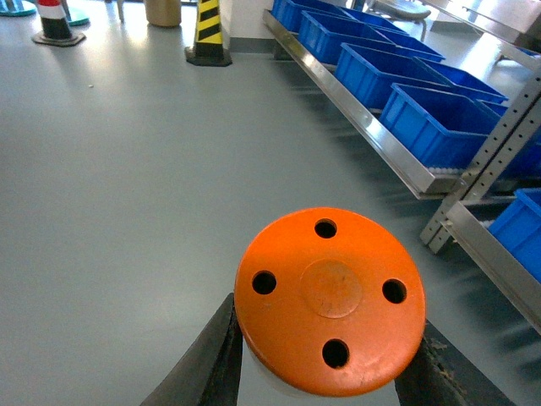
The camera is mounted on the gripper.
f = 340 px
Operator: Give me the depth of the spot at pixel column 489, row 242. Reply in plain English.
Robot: Seen from the camera, the spot at pixel column 489, row 242 lies at a depth of 1.040 m.
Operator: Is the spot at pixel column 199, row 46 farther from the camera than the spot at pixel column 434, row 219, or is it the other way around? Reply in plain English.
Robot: Of the two, the spot at pixel column 199, row 46 and the spot at pixel column 434, row 219, the farther is the spot at pixel column 199, row 46.
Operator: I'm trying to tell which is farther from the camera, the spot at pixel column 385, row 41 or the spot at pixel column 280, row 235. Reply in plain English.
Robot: From the camera's viewpoint, the farther of the spot at pixel column 385, row 41 and the spot at pixel column 280, row 235 is the spot at pixel column 385, row 41.
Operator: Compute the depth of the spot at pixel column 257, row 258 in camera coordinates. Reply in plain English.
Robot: The spot at pixel column 257, row 258 lies at roughly 0.077 m from the camera.
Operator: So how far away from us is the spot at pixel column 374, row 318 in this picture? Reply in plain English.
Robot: Looking through the camera, the spot at pixel column 374, row 318 is about 0.070 m away.
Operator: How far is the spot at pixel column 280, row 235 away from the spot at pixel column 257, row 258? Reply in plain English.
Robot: The spot at pixel column 280, row 235 and the spot at pixel column 257, row 258 sit about 0.008 m from each other.
